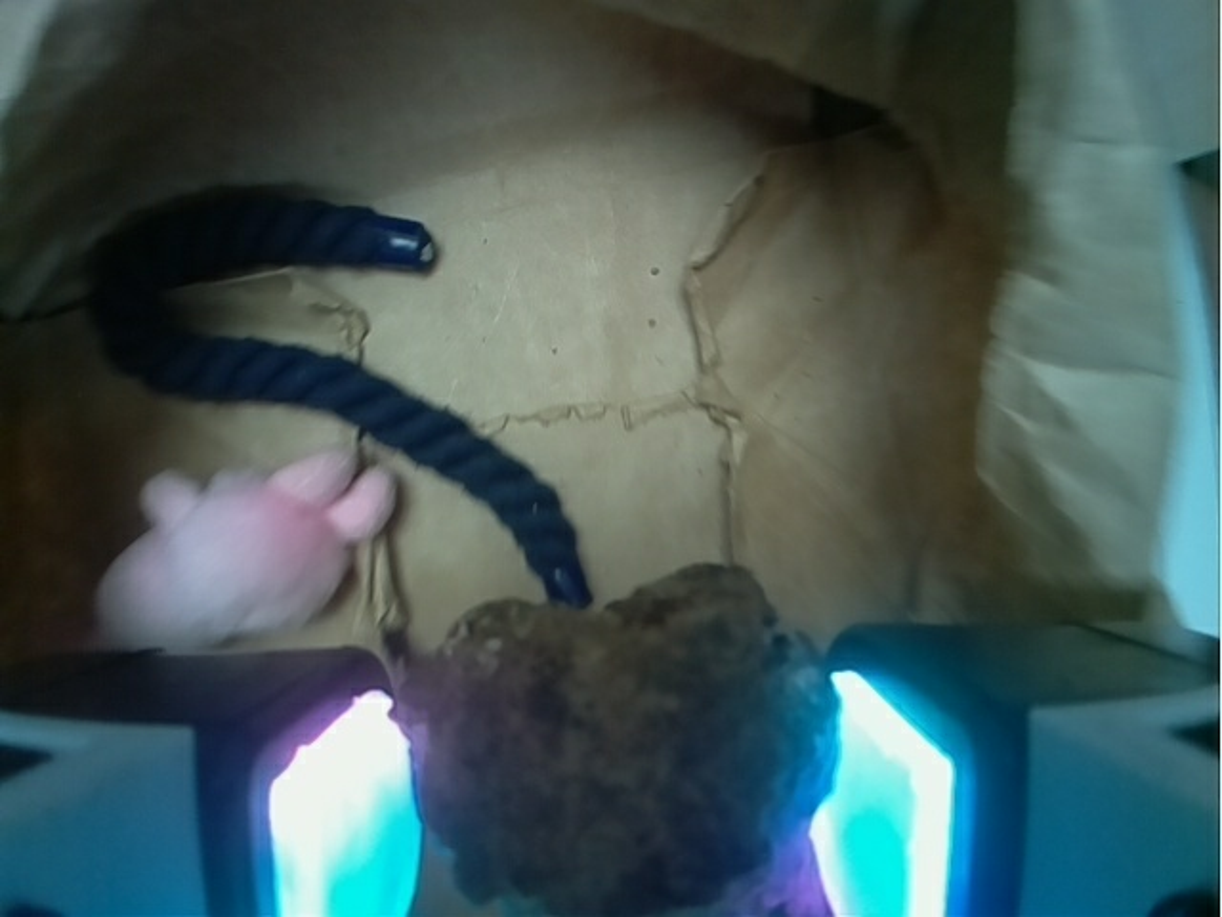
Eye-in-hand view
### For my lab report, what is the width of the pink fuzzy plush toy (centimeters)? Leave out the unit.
4.2

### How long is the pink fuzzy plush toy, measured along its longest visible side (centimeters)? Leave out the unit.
6.9

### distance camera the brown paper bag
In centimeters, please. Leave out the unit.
18.4

